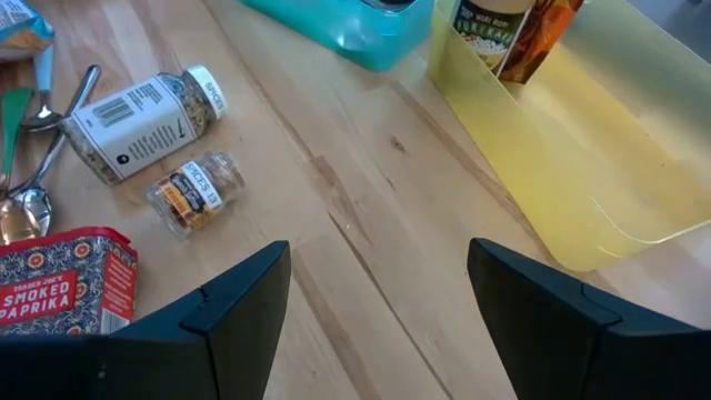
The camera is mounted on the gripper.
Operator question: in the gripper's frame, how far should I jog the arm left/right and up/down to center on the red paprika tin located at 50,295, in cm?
You'd move 16.5 cm to the left and 5.4 cm down.

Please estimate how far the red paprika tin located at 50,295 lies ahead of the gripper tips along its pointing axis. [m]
Around 0.057 m to go.

